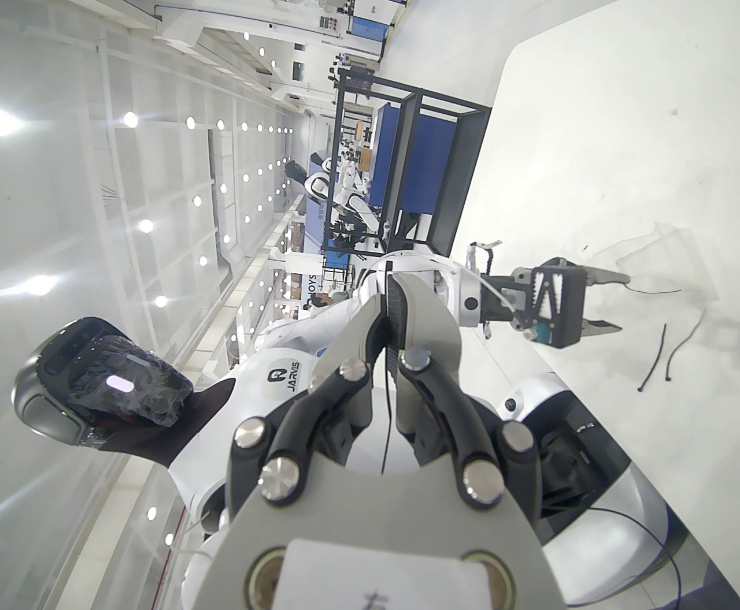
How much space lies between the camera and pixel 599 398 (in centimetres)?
37.7

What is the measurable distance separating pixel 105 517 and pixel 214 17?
6163mm

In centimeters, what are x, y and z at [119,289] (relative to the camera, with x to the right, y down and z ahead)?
(-313.9, 5.3, 298.3)

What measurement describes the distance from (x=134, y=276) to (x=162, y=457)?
3.873 m

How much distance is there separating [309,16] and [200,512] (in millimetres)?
5591

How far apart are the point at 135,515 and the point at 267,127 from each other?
20.621 feet

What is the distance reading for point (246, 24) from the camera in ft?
11.990

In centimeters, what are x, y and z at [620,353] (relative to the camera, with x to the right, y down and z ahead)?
(31.9, 9.5, 36.1)

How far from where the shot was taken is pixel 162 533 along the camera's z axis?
3.274 m

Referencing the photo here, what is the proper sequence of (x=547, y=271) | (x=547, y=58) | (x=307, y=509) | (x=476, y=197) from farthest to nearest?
(x=476, y=197) → (x=547, y=58) → (x=547, y=271) → (x=307, y=509)

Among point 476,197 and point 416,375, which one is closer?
point 416,375

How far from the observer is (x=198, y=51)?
11.561 feet

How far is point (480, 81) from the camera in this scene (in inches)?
79.50

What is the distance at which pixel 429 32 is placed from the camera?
3.164 m

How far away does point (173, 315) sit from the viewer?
387.0 cm

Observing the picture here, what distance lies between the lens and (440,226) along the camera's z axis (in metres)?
1.627

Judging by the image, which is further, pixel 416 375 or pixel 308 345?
pixel 308 345

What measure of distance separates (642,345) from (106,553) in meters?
4.699

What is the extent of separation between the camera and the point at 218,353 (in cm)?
424.4

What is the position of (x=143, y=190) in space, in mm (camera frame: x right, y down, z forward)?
(-3073, -1168, 3199)

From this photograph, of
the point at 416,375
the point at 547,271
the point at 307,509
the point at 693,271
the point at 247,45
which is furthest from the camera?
the point at 247,45

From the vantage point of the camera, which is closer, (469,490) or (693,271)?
(469,490)

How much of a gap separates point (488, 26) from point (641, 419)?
285.2cm
